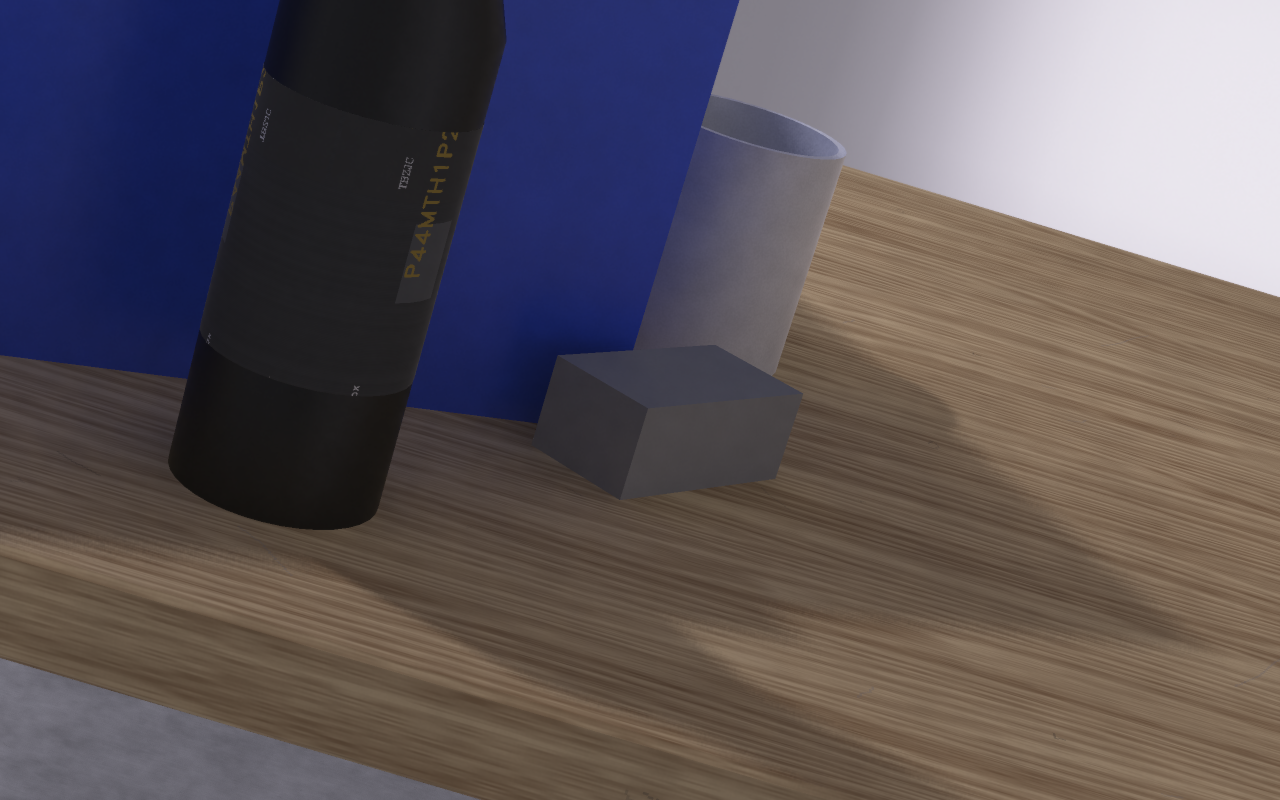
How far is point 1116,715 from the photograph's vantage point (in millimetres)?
704

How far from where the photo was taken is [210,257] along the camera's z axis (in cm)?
72.8

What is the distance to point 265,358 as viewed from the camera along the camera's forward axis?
0.645m

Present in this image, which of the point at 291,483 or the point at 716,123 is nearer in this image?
the point at 291,483

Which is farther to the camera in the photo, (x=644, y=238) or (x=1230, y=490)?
(x=1230, y=490)

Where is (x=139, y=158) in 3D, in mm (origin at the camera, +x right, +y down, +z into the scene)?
(-145, -70, 707)

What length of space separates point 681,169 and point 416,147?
16.3 cm

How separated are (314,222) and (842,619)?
7.76 inches

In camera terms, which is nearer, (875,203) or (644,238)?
(644,238)

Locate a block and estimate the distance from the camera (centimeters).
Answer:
[665,420], 75.0 centimeters

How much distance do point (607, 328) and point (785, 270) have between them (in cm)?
12.1

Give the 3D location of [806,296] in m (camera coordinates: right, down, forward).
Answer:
(0.071, -0.044, 1.037)

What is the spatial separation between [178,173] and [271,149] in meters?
0.089

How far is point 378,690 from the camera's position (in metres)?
0.604

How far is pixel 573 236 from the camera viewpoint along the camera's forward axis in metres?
0.771

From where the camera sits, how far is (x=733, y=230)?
87.4 centimetres

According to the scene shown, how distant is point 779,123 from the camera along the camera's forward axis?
0.930 m

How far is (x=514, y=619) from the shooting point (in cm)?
64.6
